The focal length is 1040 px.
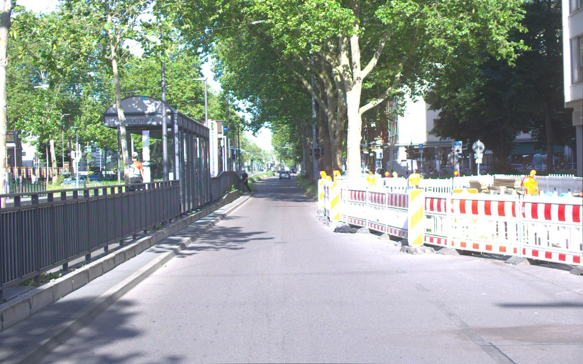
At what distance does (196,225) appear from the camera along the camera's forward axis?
84.2 ft

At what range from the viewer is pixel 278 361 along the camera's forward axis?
831 centimetres

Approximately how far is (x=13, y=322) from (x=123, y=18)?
12.3m

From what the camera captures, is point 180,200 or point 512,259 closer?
point 512,259

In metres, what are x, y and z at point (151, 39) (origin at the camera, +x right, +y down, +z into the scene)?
(-2.99, -2.99, 22.48)

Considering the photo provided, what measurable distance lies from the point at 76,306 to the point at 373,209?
50.3 ft

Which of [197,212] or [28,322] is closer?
[28,322]

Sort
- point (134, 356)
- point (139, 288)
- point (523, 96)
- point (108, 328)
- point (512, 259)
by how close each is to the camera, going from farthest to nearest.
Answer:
point (523, 96), point (512, 259), point (139, 288), point (108, 328), point (134, 356)

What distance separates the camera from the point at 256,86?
79.0 metres

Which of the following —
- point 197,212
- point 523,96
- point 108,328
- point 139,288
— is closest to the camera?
point 108,328

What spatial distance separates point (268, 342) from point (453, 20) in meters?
31.8

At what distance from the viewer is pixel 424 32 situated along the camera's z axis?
46.5 meters

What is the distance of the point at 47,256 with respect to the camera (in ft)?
35.9

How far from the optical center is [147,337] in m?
9.42

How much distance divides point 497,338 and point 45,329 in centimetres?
404

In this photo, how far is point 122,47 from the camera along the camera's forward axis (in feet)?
68.8

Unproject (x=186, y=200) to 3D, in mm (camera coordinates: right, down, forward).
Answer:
(-2486, 539, 25211)

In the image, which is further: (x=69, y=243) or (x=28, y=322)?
(x=69, y=243)

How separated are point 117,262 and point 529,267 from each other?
631 cm

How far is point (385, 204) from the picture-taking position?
24081mm

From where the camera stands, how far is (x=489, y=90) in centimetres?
6018

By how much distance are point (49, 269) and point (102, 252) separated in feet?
12.7

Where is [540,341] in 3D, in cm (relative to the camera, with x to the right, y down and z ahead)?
(225, 145, 931)
